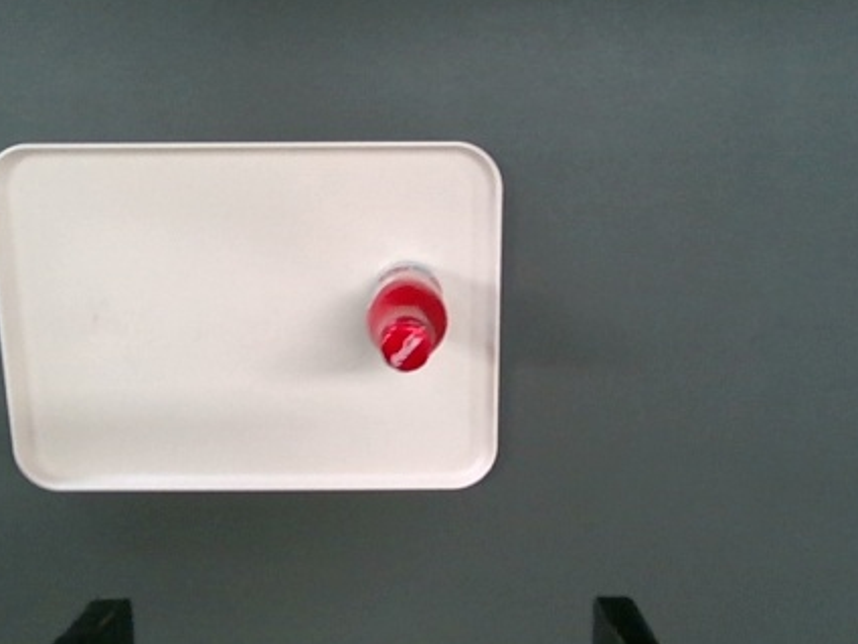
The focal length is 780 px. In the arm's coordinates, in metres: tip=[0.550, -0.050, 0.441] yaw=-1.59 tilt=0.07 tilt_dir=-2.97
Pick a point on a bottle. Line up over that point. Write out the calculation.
Bottle: pixel (405, 320)
Spot straight below the gripper: (382, 339)
Gap right in the picture ≈ 0.013 m
Gap up in the picture ≈ 0.010 m
Picture right, in the arm's axes = (cos(yaw), sin(yaw)) = (cos(-1.59), sin(-1.59)) = (-0.019, -1.000)
Picture up, in the arm's axes = (-sin(yaw), cos(yaw)) = (1.000, -0.019)
Move = gap right · picture right + gap up · picture up = 0.013 · (-0.019, -1.000) + 0.010 · (1.000, -0.019) = (0.010, -0.013) m
Goal = tip + move = (0.550, -0.050) + (0.010, -0.013) = (0.560, -0.063) m
Length of the move = √(0.010² + (-0.013)²) = 0.016 m
Lined up to begin with (within 0.02 m)? 0.016 < 0.02, so yes
